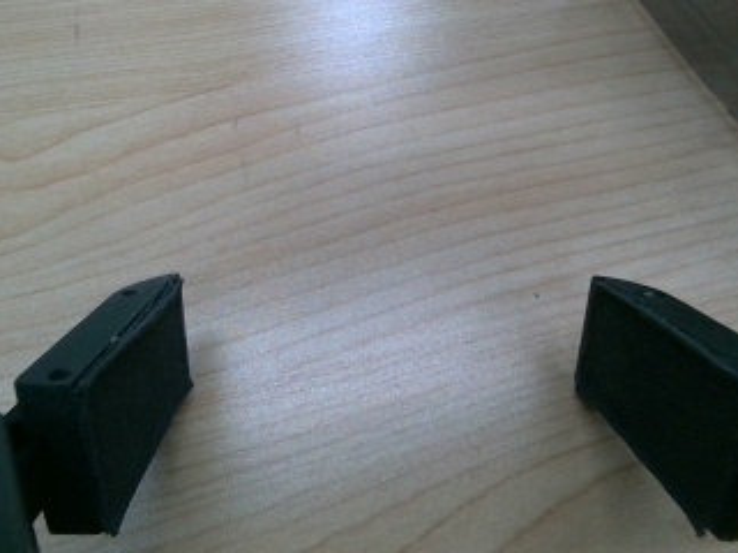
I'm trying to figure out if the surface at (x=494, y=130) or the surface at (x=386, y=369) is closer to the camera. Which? Going with the surface at (x=386, y=369).
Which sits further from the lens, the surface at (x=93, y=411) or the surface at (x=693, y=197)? The surface at (x=693, y=197).
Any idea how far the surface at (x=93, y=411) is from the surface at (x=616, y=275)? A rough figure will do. About 0.11 metres.
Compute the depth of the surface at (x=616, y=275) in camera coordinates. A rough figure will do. The depth is 0.12 metres.
